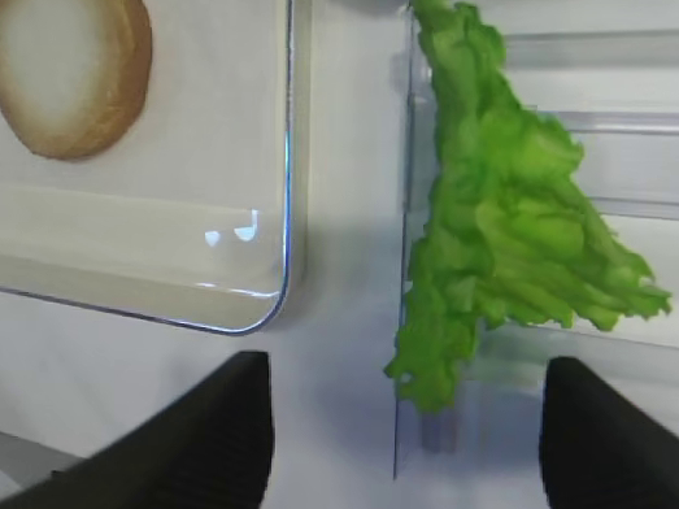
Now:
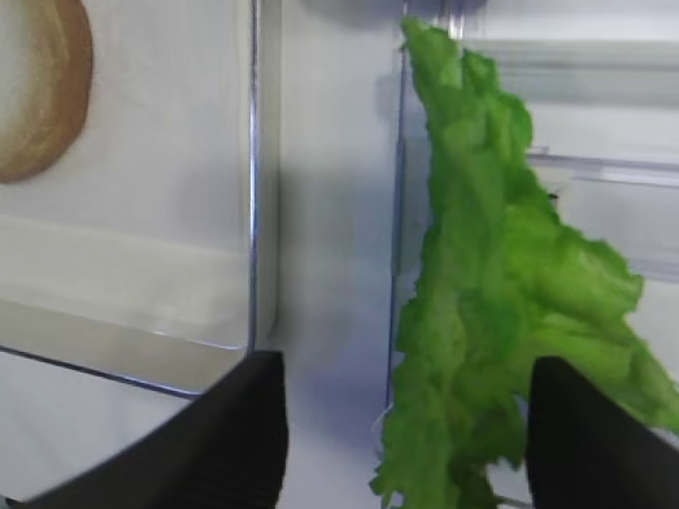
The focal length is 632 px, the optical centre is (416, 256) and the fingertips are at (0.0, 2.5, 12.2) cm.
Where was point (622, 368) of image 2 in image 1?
[578, 241]
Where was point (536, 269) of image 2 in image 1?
[509, 159]
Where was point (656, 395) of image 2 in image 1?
[604, 251]
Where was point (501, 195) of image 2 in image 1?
[481, 100]
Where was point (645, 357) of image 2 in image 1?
[592, 214]
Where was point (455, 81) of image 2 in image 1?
[445, 12]
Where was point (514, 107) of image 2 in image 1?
[491, 34]
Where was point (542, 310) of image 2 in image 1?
[515, 195]
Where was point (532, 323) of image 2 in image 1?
[509, 212]
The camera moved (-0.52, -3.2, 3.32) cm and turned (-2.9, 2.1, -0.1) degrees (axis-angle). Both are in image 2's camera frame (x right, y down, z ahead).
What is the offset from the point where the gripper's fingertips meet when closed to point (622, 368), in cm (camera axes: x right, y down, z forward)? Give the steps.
Same point in image 1: (578, 241)
Lens distortion: small
Without the rotation = (578, 241) rotated by (2.9, -2.1, 0.1) degrees = (554, 209)
Parallax in y = 209 - 368 = -159 px
Pixels from centre = 209 - 256 = -47 px
Depth = (focal length × move down - pixels from centre × move ahead) / parallax = (632 × (-3.2) - (-47) × 3.32) / (-159) = (-2022.4 - (-156.04)) / (-159) = -1866.36 / (-159) = 11.7 cm
Right of the camera = (x - centre x) × depth / focal length = (622 - 416) × 11.7 / 632 = 3.8 cm
Down from the camera = (y - centre y) × depth / focal length = (368 - 256) × 11.7 / 632 = 2.1 cm
From the fingertips = (right, down, depth) - fingertips = (3.8, 2.1, 11.7) - (0.0, 2.5, 12.2) = (3.8, -0.4, -0.5) cm
Between the fingers? maybe
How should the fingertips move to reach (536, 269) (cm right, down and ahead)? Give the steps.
Same point in image 1: (509, 159)
Lens distortion: small
Without the rotation = (509, 159) rotated by (2.9, -2.1, 0.1) degrees = (486, 127)
Parallax in y = 127 - 269 = -142 px
Pixels from centre = 127 - 256 = -129 px
Depth = (focal length × move down - pixels from centre × move ahead) / parallax = (632 × (-3.2) - (-129) × 3.32) / (-142) = (-2022.4 - (-428.28)) / (-142) = -1594.12 / (-142) = 11.2 cm
Right of the camera = (x - centre x) × depth / focal length = (536 - 416) × 11.2 / 632 = 2.1 cm
Down from the camera = (y - centre y) × depth / focal length = (269 - 256) × 11.2 / 632 = 0.2 cm
From the fingertips = (right, down, depth) - fingertips = (2.1, 0.2, 11.2) - (0.0, 2.5, 12.2) = (2.1, -2.3, -1.0) cm
Between the fingers? no
